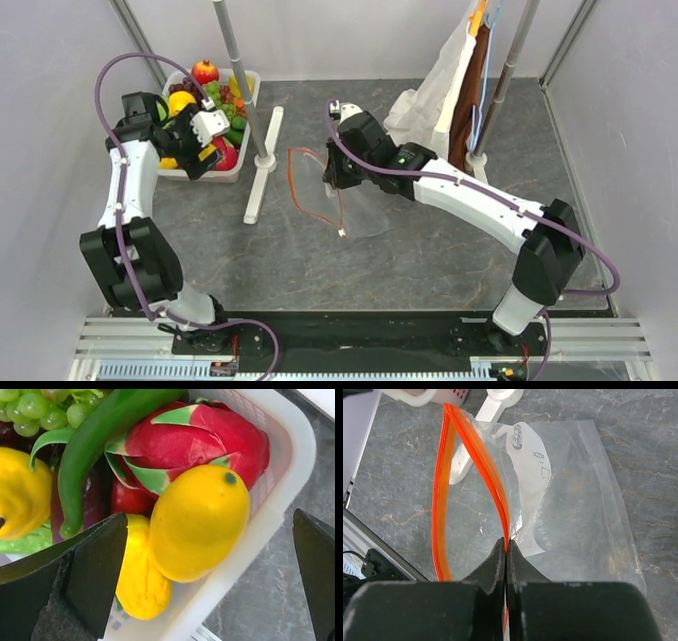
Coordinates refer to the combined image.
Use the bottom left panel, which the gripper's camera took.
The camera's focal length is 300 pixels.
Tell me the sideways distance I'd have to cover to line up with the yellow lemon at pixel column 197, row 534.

0.6 centimetres to the left, more or less.

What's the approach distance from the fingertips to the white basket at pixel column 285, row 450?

Around 6.8 centimetres to go.

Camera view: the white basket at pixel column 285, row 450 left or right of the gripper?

Should be right.

